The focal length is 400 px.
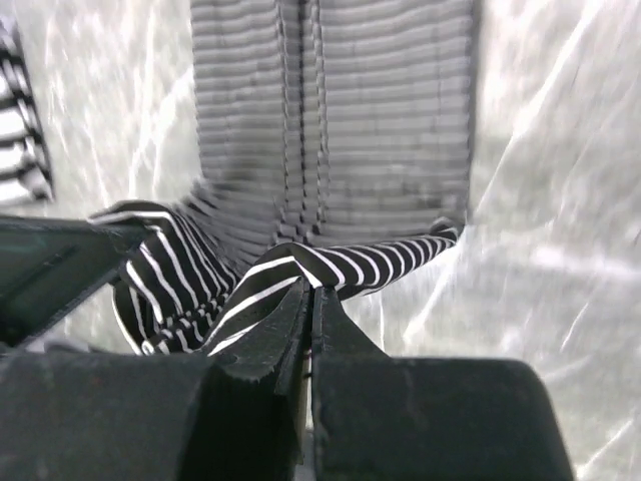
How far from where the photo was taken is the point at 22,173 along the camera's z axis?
412 mm

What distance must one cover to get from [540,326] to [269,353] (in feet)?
0.674

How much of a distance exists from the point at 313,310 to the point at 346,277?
4.3 cm

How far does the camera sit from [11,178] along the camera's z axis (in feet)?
1.351

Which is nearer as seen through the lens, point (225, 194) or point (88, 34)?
point (225, 194)

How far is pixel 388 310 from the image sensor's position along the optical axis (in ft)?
0.896

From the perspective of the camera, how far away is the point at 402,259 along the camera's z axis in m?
0.189

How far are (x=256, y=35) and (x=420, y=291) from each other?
0.683 feet

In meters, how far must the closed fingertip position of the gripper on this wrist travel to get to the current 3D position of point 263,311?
0.022

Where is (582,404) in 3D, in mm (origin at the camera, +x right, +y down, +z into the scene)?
(149, 97, 229)

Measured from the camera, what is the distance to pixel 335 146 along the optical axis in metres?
0.264

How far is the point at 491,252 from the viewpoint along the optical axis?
23.3cm

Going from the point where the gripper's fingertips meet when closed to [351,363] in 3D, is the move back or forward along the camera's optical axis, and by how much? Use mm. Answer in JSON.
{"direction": "back", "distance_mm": 116}

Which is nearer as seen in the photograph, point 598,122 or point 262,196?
point 598,122

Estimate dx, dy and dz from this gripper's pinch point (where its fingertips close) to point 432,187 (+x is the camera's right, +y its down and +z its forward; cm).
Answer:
(6.9, -4.9, 9.1)

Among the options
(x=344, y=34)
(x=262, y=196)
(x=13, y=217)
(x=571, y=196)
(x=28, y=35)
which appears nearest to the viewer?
(x=13, y=217)

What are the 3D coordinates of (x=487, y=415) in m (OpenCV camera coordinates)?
(0.012, 0.014, 0.031)

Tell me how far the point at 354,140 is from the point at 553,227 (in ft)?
0.423

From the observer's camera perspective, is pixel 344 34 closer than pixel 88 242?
No

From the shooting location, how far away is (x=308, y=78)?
0.859 ft

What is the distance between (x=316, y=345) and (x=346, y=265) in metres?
0.073

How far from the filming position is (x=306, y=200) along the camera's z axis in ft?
0.913

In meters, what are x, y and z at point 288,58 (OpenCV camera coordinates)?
(-0.027, -0.122, 0.265)

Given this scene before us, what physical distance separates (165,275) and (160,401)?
19.1 cm

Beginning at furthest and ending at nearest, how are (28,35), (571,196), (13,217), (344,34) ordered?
(28,35)
(344,34)
(571,196)
(13,217)

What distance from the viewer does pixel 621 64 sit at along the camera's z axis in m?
0.187

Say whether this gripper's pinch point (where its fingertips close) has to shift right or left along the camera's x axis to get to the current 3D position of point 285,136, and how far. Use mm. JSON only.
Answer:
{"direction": "left", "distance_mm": 25}
